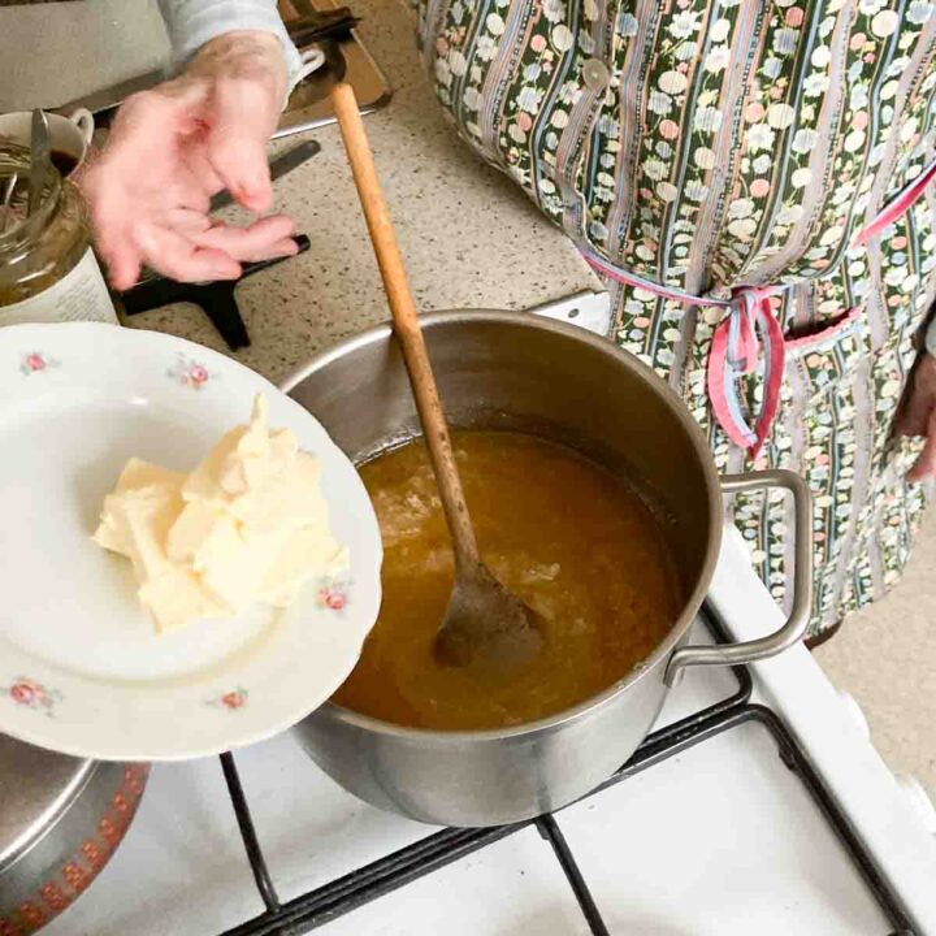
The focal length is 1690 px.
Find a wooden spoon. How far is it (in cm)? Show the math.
Pixel: (477, 592)
Opposite edges: (342, 82), (503, 675)
Apparent span = sqrt((503 - 342)^2 + (675 - 82)^2) = 614 px
Physical span: about 28.2 cm
Depth = focal length * physical span / apparent span = 1690 * 28.2 / 614 = 77.6 cm
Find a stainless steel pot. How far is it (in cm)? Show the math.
Pixel: (598, 429)
Opposite edges: (512, 819), (551, 324)
Apparent span = sqrt((551 - 512)^2 + (819 - 324)^2) = 497 px
Physical span: about 23.3 cm
Depth = focal length * physical span / apparent span = 1690 * 23.3 / 497 = 79.2 cm
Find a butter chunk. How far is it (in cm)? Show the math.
Pixel: (222, 527)
Opposite edges: (100, 545), (324, 498)
Apparent span = sqrt((324 - 100)^2 + (545 - 498)^2) = 229 px
Physical span: about 8.8 cm
Depth = focal length * physical span / apparent span = 1690 * 8.8 / 229 = 64.9 cm
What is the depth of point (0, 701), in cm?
62.1
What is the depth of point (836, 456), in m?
1.153
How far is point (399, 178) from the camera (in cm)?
98.8
